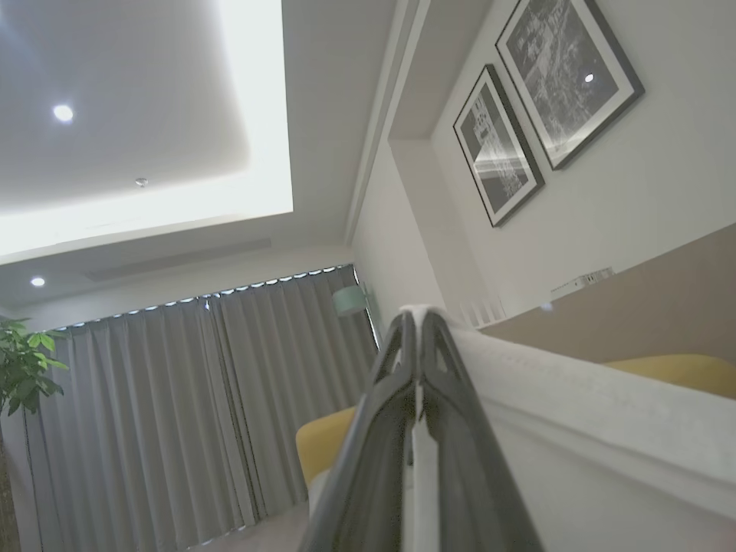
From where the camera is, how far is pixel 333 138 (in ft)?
8.46

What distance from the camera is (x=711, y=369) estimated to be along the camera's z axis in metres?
0.61

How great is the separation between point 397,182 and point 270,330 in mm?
2180

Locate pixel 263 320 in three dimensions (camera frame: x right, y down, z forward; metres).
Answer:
(-1.022, 0.441, 3.848)

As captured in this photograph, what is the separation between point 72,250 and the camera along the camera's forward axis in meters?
3.02

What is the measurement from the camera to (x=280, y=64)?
77.39 inches

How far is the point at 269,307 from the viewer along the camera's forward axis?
153.65 inches

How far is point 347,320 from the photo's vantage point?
13.021ft

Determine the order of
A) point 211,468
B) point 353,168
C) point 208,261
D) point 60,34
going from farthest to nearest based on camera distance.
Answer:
point 208,261 > point 211,468 > point 353,168 > point 60,34

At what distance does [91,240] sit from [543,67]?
3.14 metres

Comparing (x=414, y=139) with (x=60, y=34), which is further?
(x=414, y=139)

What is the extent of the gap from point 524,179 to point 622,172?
45.0 centimetres

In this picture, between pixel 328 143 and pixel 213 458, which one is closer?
pixel 328 143

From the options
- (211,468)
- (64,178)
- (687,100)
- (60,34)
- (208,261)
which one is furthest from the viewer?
(208,261)

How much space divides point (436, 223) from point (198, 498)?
3047 millimetres

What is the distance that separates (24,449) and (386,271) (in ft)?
10.71

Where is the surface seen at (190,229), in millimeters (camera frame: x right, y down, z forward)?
(-1397, -365, 3174)

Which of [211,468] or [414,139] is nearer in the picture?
[414,139]

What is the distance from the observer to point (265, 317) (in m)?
3.87

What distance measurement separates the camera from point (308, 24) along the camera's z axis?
1.74 meters

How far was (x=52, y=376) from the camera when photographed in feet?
10.36

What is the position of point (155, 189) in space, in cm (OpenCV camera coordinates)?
(-141.2, -57.5, 269.4)

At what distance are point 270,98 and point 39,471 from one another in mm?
3470
